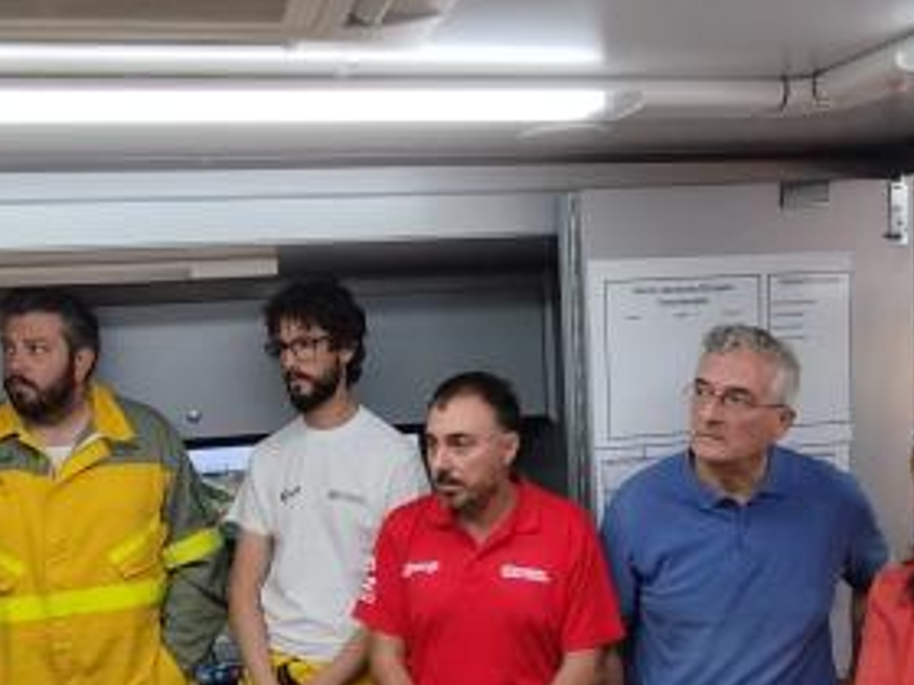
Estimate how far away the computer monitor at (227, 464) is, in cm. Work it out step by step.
Edges: (188, 450), (254, 450)
Actual span ≈ 18.5 cm
Span in the image = 254 - 188 = 66 px
Focal length ≈ 1100 px
Distance from the camera = focal length * actual span / span in the image = 1100 * 18.5 / 66 = 308.3 cm
